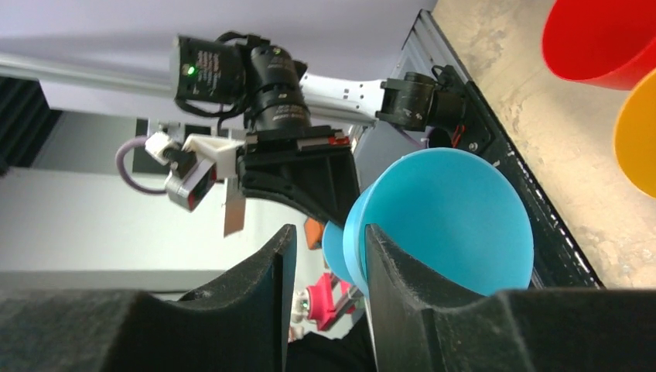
Question: Is the gripper more to the left than the yellow cup is? (yes/no)
Answer: yes

Question: Quick one: depth of the yellow cup?
Answer: approximately 0.201 metres

